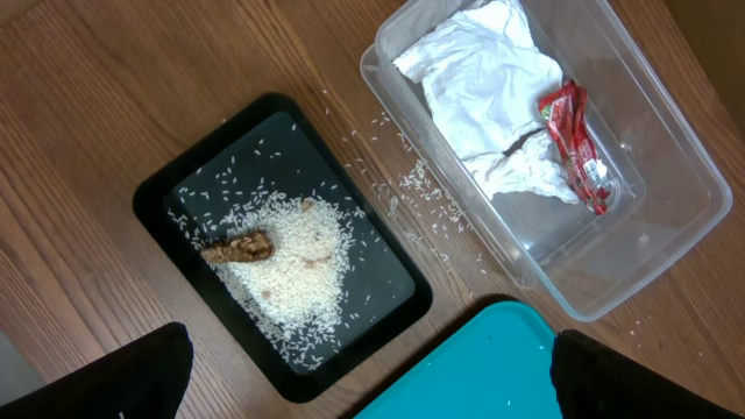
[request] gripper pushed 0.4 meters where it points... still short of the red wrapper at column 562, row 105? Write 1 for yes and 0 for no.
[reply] 0
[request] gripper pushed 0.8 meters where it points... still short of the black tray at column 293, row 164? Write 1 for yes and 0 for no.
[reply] 0
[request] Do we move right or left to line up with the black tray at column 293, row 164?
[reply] Left.
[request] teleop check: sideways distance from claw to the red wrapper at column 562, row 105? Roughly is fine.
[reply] 19 centimeters right.
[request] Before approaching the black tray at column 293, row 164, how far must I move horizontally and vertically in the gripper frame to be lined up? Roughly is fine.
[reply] 9 centimeters left, then 6 centimeters down.
